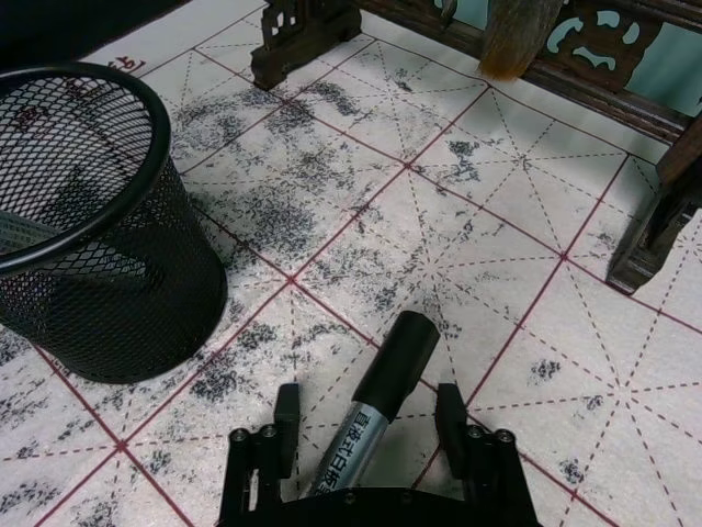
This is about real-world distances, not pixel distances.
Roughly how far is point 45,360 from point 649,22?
0.294 meters

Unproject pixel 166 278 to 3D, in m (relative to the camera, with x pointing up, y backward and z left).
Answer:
(-0.005, -0.154, 0.065)

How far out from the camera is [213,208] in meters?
0.237

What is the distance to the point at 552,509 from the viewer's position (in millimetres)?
159

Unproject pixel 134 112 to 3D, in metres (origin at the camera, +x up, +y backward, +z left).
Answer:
(0.055, -0.156, 0.078)

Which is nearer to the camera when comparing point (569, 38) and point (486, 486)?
point (486, 486)

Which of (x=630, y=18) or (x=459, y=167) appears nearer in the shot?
(x=630, y=18)

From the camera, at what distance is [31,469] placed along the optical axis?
0.543 feet

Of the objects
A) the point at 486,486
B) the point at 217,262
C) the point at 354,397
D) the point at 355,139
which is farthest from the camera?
the point at 355,139

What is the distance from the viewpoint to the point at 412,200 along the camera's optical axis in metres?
0.240

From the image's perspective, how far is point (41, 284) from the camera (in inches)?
4.83

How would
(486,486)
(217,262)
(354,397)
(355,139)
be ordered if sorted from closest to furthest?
(486,486), (354,397), (217,262), (355,139)

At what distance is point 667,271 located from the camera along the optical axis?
215 mm

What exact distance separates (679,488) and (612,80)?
172mm

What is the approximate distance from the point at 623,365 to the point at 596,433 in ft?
0.116

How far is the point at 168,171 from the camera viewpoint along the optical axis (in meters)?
0.139

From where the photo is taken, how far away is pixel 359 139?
10.49 inches

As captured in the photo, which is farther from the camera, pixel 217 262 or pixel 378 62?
pixel 378 62

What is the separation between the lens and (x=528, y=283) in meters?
0.211

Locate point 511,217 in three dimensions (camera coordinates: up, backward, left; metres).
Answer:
(0.025, -0.233, -0.088)

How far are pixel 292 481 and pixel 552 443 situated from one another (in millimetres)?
104

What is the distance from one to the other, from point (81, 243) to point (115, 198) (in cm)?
1.5

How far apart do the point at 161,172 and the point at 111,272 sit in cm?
3.5
